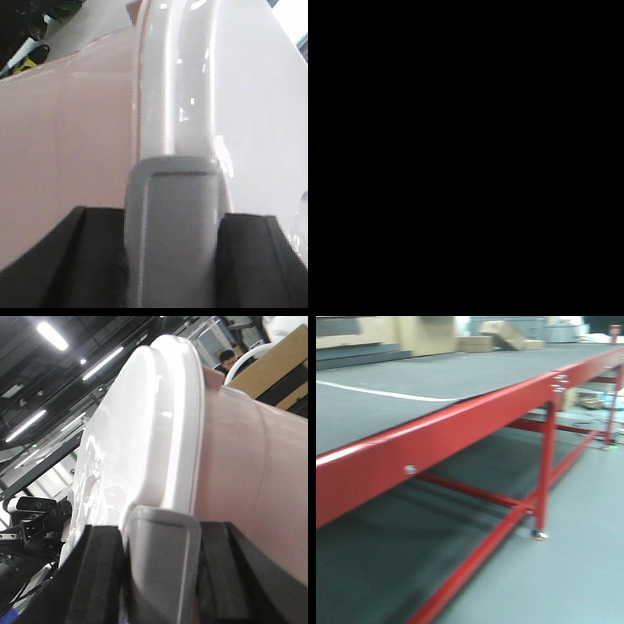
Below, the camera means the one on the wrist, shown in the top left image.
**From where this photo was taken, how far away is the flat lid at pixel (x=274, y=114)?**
201mm.

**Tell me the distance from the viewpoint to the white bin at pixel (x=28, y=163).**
212mm.

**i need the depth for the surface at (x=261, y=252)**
95mm.

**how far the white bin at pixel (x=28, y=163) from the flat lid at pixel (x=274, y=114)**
107mm.

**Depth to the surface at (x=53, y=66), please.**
234mm.

